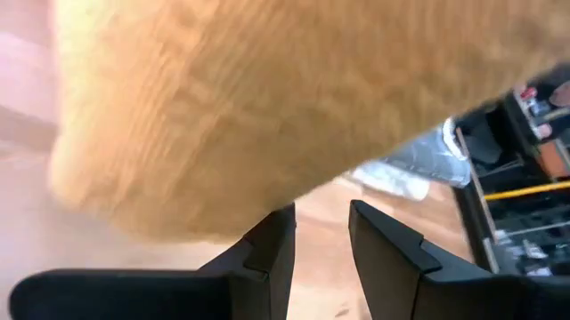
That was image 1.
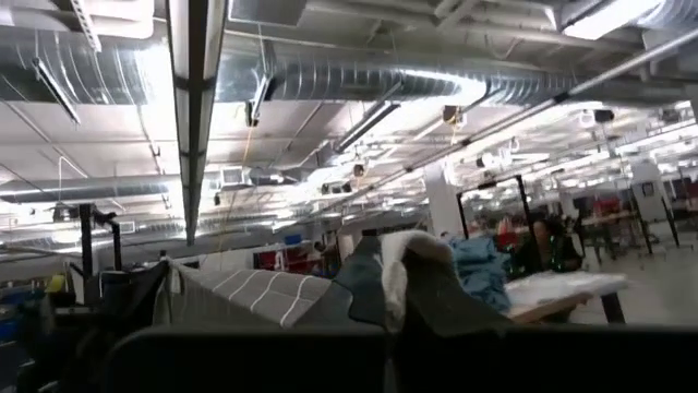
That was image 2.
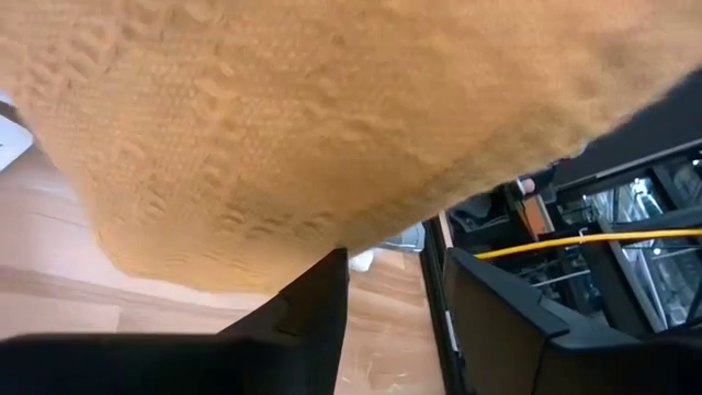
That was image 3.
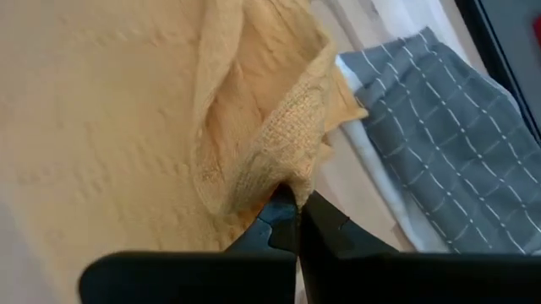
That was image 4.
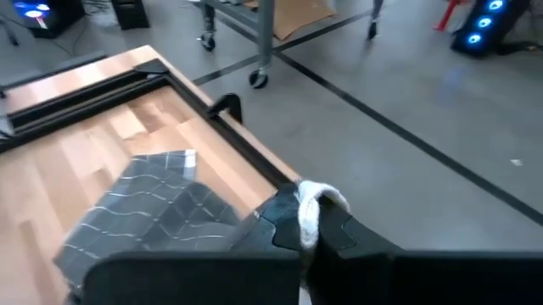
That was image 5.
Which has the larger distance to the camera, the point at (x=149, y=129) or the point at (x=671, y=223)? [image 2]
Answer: The point at (x=671, y=223) is more distant.
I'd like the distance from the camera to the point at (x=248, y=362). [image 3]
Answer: 0.037 m.
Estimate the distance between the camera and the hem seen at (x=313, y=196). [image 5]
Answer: Close to 0.090 m.
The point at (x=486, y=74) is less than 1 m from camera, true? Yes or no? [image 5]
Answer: no
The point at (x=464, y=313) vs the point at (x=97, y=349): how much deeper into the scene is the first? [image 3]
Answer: 0.051 m, approximately.
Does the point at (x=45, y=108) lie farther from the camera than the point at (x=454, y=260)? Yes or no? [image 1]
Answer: yes
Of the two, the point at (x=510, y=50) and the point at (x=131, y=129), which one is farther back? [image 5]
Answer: The point at (x=510, y=50) is the farther one.
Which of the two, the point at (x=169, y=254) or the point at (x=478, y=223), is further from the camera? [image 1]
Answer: Probably the point at (x=478, y=223).
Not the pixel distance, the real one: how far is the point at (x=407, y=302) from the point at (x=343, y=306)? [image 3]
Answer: It's about 0.326 m.
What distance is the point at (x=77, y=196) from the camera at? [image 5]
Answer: It's 0.416 m away.
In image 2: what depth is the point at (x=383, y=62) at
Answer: The point at (x=383, y=62) sits about 3.367 m away.
